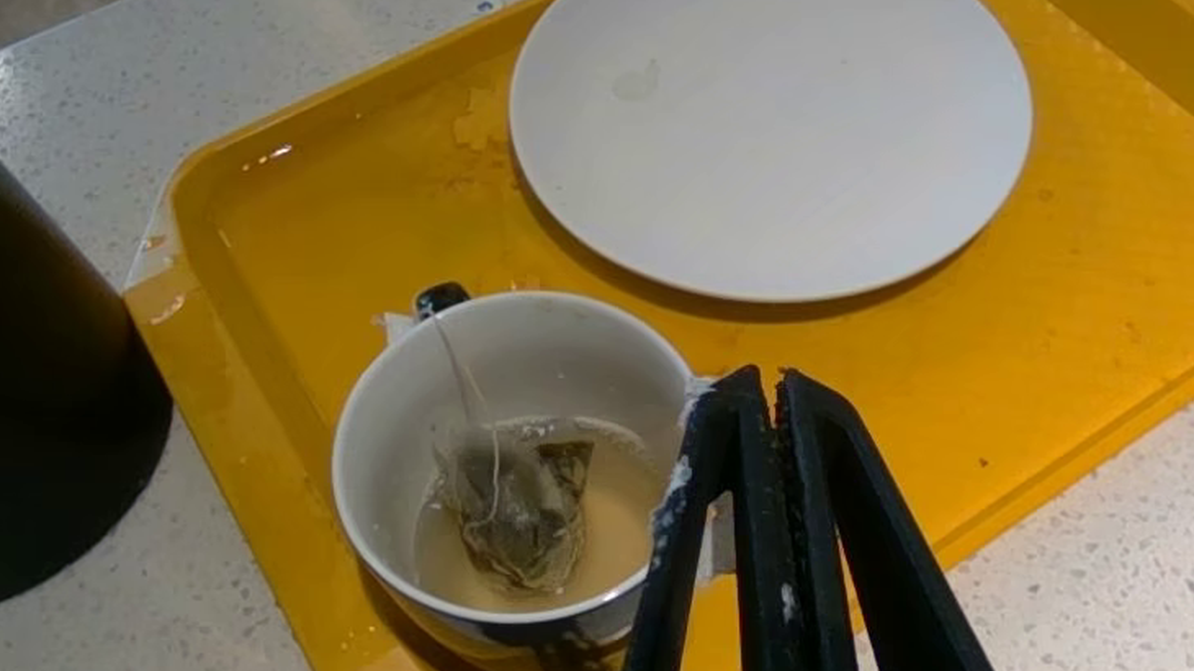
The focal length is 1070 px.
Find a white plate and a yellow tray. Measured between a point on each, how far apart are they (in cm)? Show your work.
White plate: at (776, 105), depth ≈ 43.1 cm
Yellow tray: at (1189, 225), depth ≈ 41.1 cm
Gap across the image ≈ 16.6 cm
Depth gap = 43.1 − 41.1 = 2.0 cm
Distance = √(gap across the image² + depth gap²) = √(16.6² + 2.0²) = 16.7 cm
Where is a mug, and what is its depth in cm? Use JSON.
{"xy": [565, 355], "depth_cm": 28.9}
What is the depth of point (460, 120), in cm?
43.6
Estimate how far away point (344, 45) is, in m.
0.463
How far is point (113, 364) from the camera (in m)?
0.344
